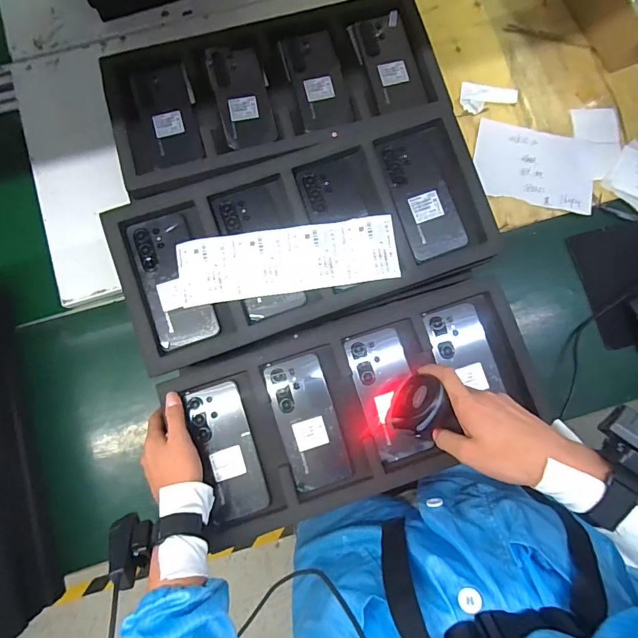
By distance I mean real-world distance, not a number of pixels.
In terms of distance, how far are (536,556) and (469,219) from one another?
39.7 centimetres

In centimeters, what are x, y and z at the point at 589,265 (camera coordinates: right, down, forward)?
(47.3, -9.4, 71.7)

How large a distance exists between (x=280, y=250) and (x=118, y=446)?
409mm

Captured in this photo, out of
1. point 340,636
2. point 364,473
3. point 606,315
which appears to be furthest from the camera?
point 606,315

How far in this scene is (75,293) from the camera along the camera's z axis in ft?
2.28

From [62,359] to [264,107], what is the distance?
1.658ft

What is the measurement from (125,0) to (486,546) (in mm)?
1016

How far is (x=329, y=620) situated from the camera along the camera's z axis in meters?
0.43

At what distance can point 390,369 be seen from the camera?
1.823 ft

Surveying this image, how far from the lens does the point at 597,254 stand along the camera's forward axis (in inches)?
28.25

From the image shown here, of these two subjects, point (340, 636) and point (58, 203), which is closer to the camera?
point (340, 636)

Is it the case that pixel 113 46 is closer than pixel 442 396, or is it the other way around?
pixel 442 396

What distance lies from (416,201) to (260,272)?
0.754 feet

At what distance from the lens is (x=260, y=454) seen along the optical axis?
537mm

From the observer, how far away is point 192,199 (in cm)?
53.2

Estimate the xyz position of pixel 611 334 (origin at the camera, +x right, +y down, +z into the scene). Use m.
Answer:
(0.489, 0.026, 0.684)

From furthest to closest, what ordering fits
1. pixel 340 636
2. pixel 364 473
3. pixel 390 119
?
pixel 390 119 > pixel 364 473 > pixel 340 636

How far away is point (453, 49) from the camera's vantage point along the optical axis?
2.503 ft

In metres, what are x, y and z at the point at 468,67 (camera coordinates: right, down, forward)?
(0.276, -0.462, 0.754)

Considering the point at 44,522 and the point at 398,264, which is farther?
the point at 44,522

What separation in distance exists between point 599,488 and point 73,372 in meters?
0.71

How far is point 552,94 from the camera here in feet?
2.47

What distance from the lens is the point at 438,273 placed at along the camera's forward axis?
1.782 feet
